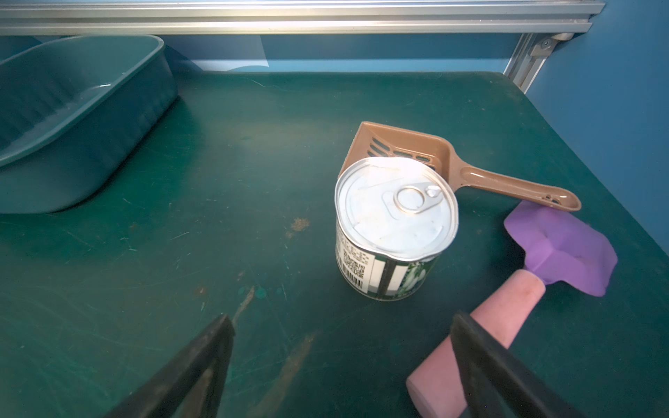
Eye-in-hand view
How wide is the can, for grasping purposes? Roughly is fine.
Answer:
The can: about 7 cm.
